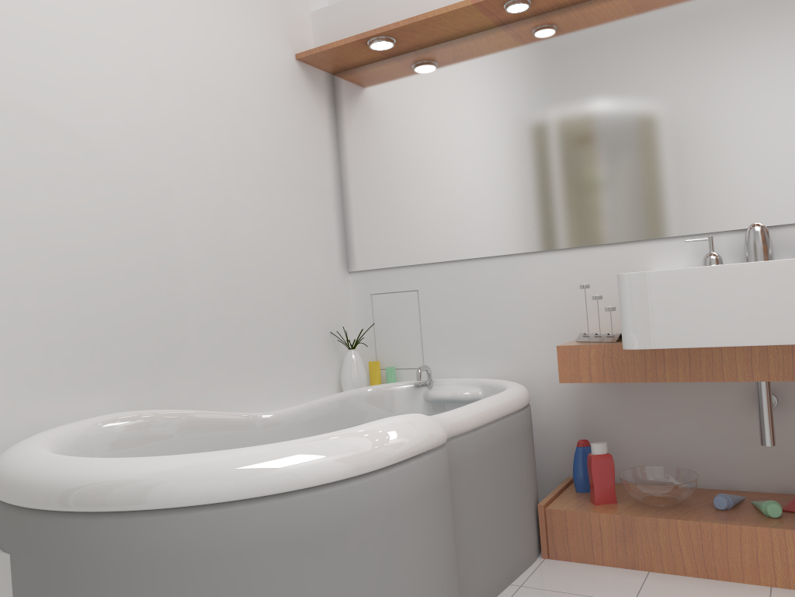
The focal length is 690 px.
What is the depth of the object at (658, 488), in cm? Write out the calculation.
Edge pixels: (619, 477), (698, 477)
Physical size ≈ 25.8 cm
Apparent size = 698 − 619 = 79 px
Distance = focal length × physical size / apparent size = 690 × 25.8 / 79 = 225.3 cm
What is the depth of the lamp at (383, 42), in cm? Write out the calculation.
Edge pixels: (367, 43), (395, 43)
Physical size ≈ 10.9 cm
Apparent size = 395 − 367 = 28 px
Distance = focal length × physical size / apparent size = 690 × 10.9 / 28 = 268.6 cm
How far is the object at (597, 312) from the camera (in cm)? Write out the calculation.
Edge pixels: (588, 284), (588, 342)
Physical size ≈ 19.4 cm
Apparent size = 342 − 284 = 58 px
Distance = focal length × physical size / apparent size = 690 × 19.4 / 58 = 230.8 cm
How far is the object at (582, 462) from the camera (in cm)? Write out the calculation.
Edge pixels: (582, 439), (581, 492)
Physical size ≈ 18.9 cm
Apparent size = √((582 − 581)² + (492 − 439)²) = 53 px
Distance = focal length × physical size / apparent size = 690 × 18.9 / 53 = 246.1 cm
